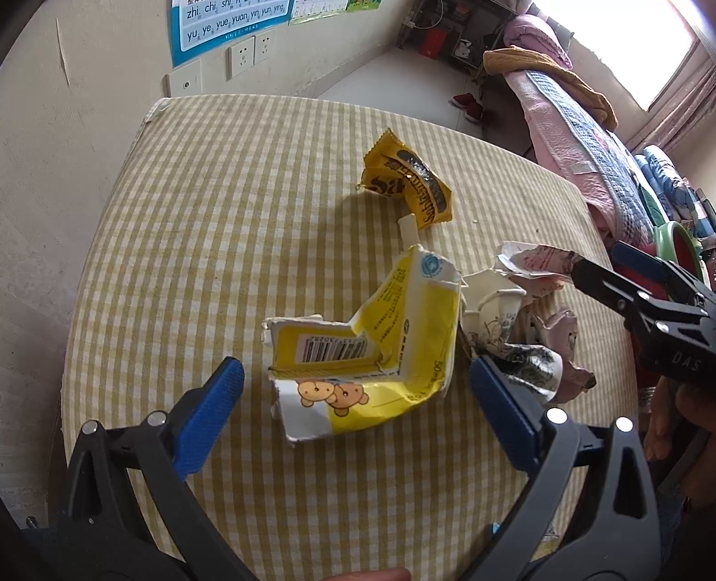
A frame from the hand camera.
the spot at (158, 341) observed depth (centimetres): 11.5
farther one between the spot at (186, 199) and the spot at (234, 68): spot at (234, 68)
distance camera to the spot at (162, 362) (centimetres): 11.2
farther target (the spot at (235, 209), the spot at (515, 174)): spot at (515, 174)
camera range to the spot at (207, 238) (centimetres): 14.2
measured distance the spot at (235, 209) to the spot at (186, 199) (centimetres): 3.7
